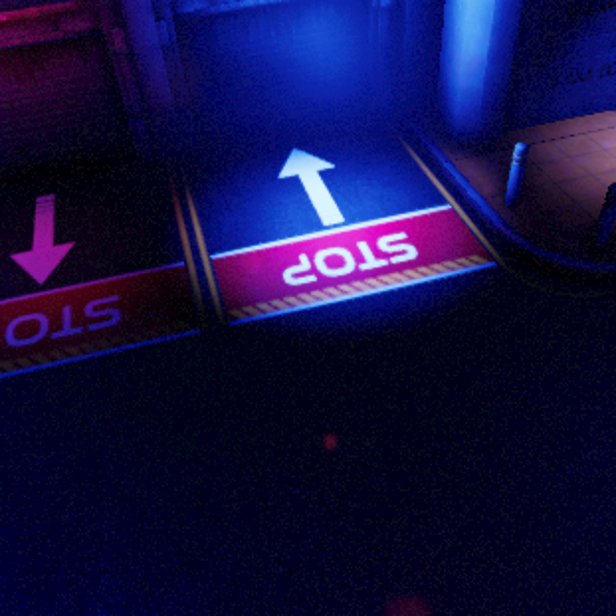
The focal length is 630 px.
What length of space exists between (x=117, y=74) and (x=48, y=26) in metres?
1.38

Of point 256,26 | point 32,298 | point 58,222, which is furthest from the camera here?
point 256,26

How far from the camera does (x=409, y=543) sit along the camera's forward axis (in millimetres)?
6700

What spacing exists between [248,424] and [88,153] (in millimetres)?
8273

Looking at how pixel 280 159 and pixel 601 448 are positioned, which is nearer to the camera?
pixel 601 448

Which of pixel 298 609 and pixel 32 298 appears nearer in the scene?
pixel 298 609

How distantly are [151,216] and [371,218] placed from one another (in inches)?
160

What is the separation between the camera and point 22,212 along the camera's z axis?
12.4 m

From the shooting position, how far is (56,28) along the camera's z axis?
12.0m

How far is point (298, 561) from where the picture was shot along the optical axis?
6.62 metres

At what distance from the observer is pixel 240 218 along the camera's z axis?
461 inches

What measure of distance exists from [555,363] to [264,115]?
28.2 ft

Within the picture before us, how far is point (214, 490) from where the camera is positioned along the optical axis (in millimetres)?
7363

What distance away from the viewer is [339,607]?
20.4 feet

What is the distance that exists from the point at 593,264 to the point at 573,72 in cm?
485

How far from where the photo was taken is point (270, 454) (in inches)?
303

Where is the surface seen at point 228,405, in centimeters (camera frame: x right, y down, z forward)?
(-107, 133, 836)

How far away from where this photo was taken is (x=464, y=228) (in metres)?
11.0

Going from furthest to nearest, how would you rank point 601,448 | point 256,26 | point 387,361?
point 256,26 > point 387,361 > point 601,448

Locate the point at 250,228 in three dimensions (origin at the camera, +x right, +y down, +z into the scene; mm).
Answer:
(-1041, -1355, 11456)

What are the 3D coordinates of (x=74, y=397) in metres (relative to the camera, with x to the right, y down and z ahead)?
(-3.25, 1.27, 8.64)

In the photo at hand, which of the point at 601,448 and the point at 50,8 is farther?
the point at 50,8

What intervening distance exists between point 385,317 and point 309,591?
431 cm
